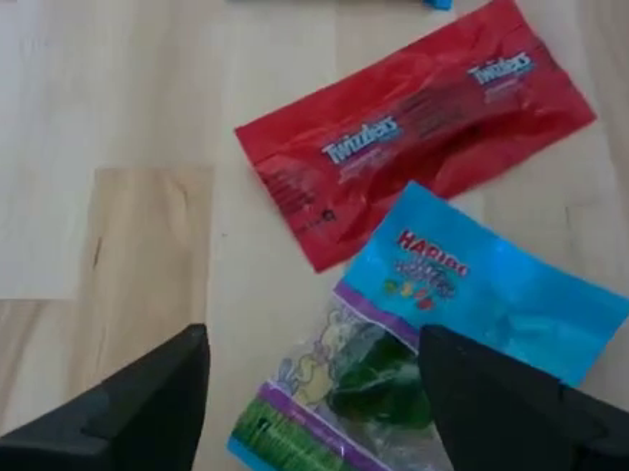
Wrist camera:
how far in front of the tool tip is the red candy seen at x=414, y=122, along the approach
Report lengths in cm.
That'd be 6.3cm.
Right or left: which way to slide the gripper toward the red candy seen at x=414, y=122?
For the red candy seen at x=414, y=122, it's right.
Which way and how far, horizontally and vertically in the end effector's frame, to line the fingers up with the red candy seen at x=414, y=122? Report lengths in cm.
You'd move 3.6cm right and 4.7cm up.
